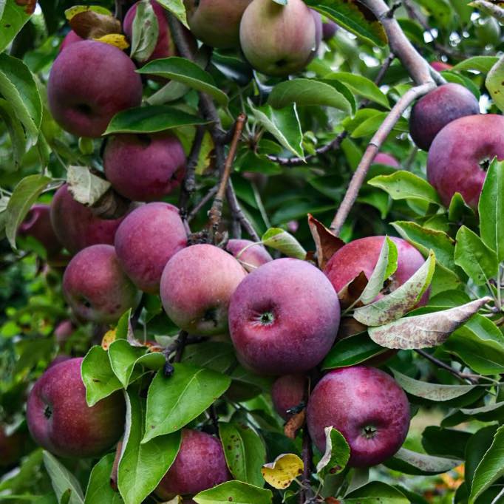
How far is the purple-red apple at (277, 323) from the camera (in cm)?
126.4
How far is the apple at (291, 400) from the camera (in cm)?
129.4
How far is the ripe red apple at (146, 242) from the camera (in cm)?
136.6
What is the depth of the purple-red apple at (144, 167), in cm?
142.2
